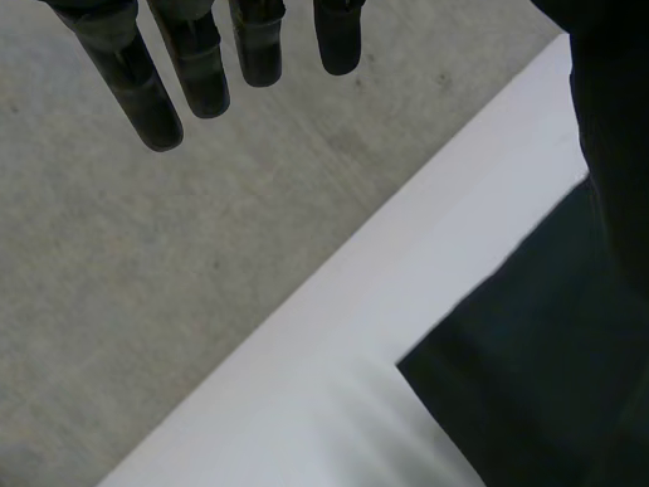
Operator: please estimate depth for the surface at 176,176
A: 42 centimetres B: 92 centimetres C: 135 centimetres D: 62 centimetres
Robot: D
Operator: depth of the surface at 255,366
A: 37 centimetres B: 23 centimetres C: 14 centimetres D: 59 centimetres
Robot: D
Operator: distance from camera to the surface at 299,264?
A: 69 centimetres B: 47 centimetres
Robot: A
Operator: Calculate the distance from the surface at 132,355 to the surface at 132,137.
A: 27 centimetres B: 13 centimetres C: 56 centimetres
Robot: A
